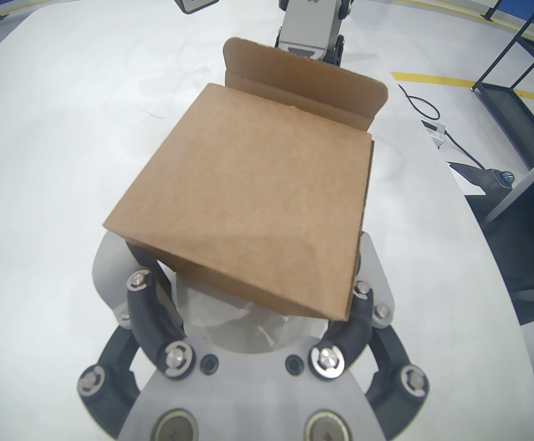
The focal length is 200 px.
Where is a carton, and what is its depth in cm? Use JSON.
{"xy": [250, 201], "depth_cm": 8.3}
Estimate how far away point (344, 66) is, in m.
0.26
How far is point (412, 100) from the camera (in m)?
1.18
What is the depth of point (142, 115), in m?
0.19
